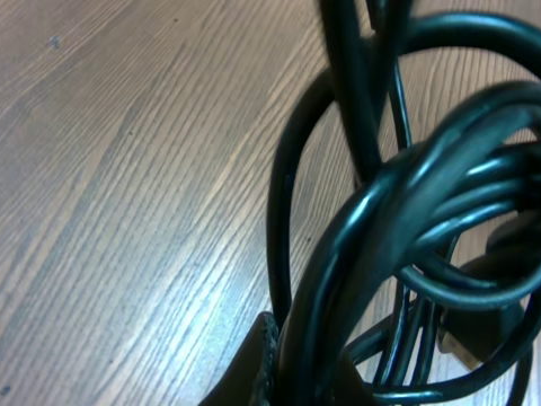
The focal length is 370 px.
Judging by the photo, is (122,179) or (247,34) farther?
(247,34)

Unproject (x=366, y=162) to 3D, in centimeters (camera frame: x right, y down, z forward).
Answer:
(2.3, -0.9, 8.4)

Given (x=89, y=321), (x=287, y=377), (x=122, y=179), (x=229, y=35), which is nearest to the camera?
(x=287, y=377)

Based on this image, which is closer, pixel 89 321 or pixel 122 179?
pixel 89 321

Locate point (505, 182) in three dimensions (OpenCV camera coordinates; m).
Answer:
(0.058, -0.005, 0.086)

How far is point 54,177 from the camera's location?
1.145 feet

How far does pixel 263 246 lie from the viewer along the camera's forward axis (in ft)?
1.08

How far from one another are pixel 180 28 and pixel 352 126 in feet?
1.40

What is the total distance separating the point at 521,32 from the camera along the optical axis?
0.08 meters

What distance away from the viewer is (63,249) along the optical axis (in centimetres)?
32.0

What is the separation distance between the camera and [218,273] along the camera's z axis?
316mm

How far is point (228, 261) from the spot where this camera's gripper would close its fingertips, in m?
0.23

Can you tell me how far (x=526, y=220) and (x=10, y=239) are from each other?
36.7cm

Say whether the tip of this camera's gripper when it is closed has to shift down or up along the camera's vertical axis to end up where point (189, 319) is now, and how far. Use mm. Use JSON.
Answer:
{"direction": "down", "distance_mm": 60}

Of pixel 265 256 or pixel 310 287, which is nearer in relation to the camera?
pixel 310 287

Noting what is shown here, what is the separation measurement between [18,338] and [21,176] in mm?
144

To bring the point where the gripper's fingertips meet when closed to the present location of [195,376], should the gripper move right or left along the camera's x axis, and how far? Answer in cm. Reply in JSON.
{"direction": "left", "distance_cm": 6.3}

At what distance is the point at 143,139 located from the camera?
0.37 meters

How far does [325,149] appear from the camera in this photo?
1.242 feet

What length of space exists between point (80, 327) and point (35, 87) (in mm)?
255

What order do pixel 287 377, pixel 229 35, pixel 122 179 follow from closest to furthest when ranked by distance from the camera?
pixel 287 377 < pixel 122 179 < pixel 229 35

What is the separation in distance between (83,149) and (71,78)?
94 millimetres

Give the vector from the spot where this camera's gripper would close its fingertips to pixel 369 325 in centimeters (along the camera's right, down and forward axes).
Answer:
(7.6, 6.9, 20.7)

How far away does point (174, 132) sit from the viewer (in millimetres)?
378

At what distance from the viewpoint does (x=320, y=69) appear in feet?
1.40

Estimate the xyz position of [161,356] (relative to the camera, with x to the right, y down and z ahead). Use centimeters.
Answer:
(-8.2, 11.8, 28.6)

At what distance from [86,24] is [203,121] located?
19.5cm
